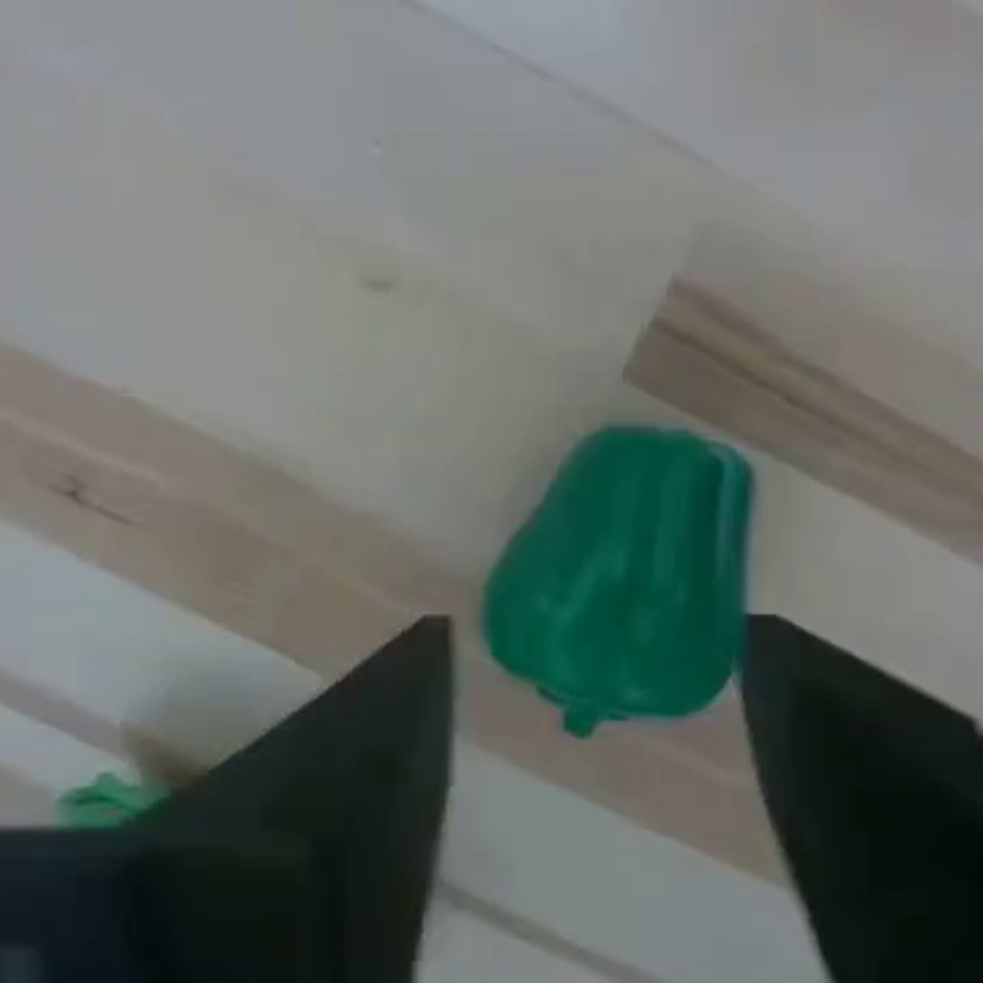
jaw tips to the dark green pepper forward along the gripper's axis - 3.7 cm
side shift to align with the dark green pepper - 0.7 cm right
